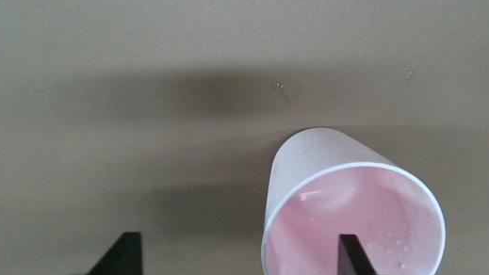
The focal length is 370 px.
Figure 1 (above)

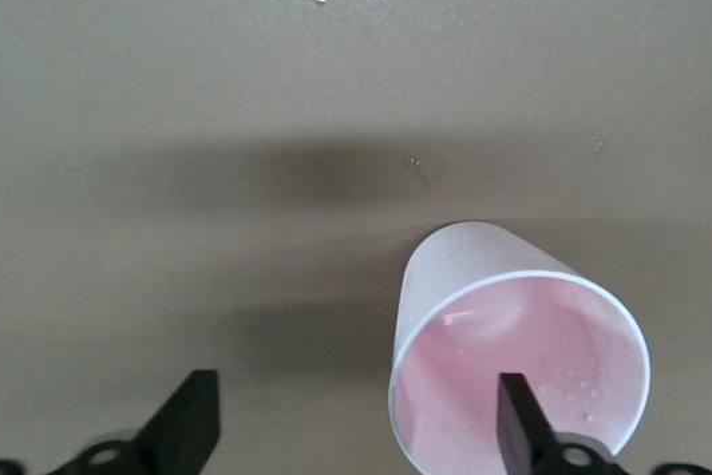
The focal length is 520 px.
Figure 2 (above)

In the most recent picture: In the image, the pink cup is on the right.
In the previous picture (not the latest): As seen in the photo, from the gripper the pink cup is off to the right.
